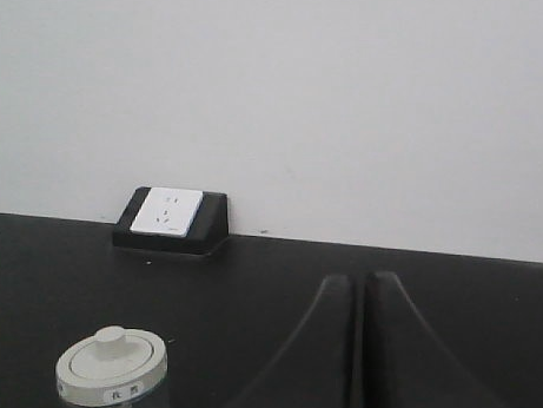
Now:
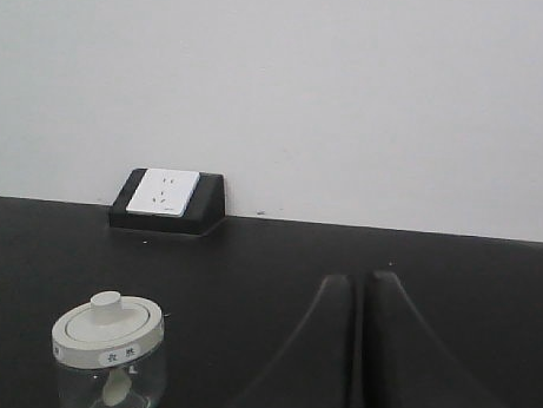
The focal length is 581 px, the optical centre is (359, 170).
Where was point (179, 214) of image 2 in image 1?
[183, 234]
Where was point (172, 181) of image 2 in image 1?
[176, 200]
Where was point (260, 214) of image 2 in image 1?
[264, 232]
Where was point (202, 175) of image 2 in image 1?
[205, 194]
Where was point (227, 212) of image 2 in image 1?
[231, 231]
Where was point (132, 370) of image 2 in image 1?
[135, 404]
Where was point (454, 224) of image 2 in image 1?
[456, 244]
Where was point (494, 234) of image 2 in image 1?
[496, 254]
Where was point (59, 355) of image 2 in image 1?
[63, 392]
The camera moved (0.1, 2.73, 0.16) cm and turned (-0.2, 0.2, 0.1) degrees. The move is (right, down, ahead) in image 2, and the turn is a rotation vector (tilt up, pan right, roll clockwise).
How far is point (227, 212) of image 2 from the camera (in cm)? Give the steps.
In image 1: (231, 231)
Lens distortion: small
Without the rotation = (231, 231) rotated by (0.2, -0.2, -0.1) degrees = (229, 229)
Shift in y = 229 − 212 = 17 px
Pixels from centre = 229 − 170 = 59 px
Depth = (focal length × move down − pixels from centre × move ahead) ÷ shift = (581 × 2.73 − 59 × 0.16) ÷ 17 = (1586.13 − 9.44) ÷ 17 = 1576.69 ÷ 17 = 92.7 cm
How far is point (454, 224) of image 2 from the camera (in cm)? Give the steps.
In image 1: (456, 244)
Lens distortion: small
Without the rotation = (456, 244) rotated by (0.2, -0.2, -0.1) degrees = (454, 242)
Shift in y = 242 − 224 = 18 px
Pixels from centre = 242 − 170 = 72 px
Depth = (focal length × move down − pixels from centre × move ahead) ÷ shift = (581 × 2.73 − 72 × 0.16) ÷ 18 = (1586.13 − 11.52) ÷ 18 = 1574.61 ÷ 18 = 87.5 cm
